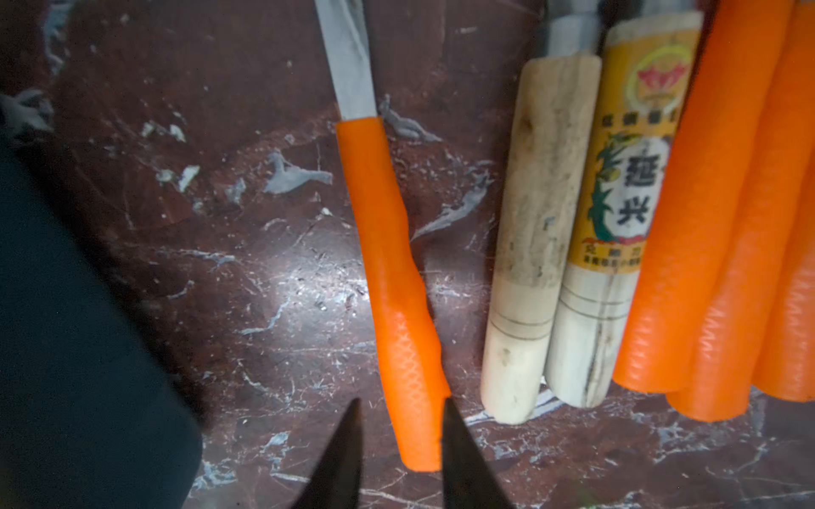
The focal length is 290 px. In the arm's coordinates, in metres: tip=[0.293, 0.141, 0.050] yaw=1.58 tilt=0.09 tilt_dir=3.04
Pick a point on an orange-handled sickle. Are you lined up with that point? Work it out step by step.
Orange-handled sickle: at (408, 347)
Where the gripper would land: (402, 370)
Error right in the picture ≈ 0.002 m
Error up in the picture ≈ 0.009 m
Picture right, in the arm's axes = (cos(yaw), sin(yaw)) = (cos(1.58), sin(1.58)) = (-0.009, 1.000)
Picture up, in the arm's axes = (-sin(yaw), cos(yaw)) = (-1.000, -0.009)
Move = error right * picture right + error up * picture up = 0.002 * (-0.009, 1.000) + 0.009 * (-1.000, -0.009) = (-0.009, 0.002) m
Target = tip + move = (0.293, 0.141) + (-0.009, 0.002) = (0.284, 0.143) m
Length of the move = sqrt((-0.009)^2 + 0.002^2) = 0.009 m
Lined up (within 0.02 m)? 0.009 < 0.02, so yes
